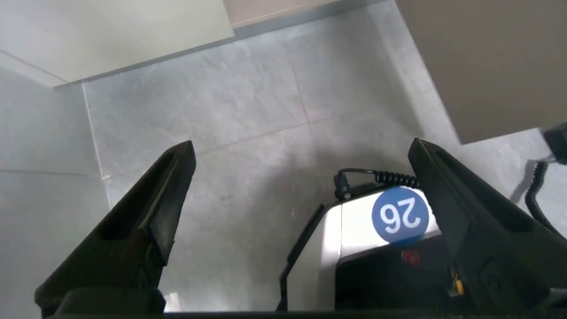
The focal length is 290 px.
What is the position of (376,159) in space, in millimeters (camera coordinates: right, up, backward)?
(219, 9, -676)

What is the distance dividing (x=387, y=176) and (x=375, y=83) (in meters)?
0.252

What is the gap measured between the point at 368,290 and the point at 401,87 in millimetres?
443

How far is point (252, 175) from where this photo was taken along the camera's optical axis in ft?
2.179

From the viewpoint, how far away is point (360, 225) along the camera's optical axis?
486mm

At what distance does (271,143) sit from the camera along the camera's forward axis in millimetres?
656

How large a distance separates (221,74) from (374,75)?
339mm

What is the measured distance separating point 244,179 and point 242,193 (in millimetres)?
34

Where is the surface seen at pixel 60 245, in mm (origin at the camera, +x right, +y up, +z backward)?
(-412, -150, -528)

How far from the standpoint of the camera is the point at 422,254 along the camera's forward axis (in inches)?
18.97

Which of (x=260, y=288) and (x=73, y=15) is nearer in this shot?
(x=73, y=15)

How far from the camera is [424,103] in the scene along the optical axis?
678 mm

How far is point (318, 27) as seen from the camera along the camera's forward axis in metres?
0.635

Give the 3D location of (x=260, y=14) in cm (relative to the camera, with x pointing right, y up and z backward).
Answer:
(-4.0, 25.6, -49.2)

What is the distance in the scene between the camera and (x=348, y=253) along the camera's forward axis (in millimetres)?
486

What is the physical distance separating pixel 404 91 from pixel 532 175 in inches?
16.26

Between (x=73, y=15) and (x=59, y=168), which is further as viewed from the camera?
(x=59, y=168)

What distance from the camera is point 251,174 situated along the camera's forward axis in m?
0.664

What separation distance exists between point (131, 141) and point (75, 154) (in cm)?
11.1

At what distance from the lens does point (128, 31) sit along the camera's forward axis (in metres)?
0.443

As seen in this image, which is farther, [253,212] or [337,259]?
[253,212]
